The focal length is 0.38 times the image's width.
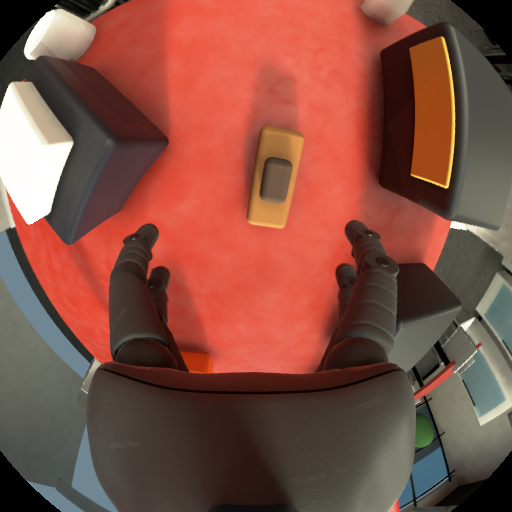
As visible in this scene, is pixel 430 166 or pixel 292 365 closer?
pixel 430 166

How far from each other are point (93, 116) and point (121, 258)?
0.128 meters

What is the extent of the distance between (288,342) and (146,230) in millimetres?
392

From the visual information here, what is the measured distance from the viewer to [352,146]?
20.4 cm

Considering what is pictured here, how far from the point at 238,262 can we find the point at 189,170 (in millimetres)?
151

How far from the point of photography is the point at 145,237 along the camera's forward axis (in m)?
0.101

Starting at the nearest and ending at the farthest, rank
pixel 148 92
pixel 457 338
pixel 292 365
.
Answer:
pixel 148 92 < pixel 292 365 < pixel 457 338

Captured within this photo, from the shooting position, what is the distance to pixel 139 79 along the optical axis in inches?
5.73

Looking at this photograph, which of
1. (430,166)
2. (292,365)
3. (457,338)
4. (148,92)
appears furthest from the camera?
(457,338)

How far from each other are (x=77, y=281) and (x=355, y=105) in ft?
2.047

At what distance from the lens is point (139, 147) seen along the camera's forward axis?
138 millimetres

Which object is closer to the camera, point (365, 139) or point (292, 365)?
point (365, 139)

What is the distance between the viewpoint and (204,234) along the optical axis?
0.880 ft

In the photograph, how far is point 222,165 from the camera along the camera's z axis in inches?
8.66

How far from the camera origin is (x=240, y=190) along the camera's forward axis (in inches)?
9.34

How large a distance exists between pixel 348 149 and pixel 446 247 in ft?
5.996

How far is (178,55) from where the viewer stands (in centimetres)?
13.5

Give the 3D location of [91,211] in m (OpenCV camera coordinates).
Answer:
(-0.168, -0.045, 0.144)

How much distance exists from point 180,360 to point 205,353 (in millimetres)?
365

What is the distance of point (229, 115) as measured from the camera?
0.187m

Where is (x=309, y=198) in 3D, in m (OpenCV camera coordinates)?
(0.071, -0.076, 0.243)

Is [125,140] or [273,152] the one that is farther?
[273,152]

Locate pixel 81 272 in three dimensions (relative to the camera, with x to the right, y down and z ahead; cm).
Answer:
(-38.5, 3.6, 30.4)
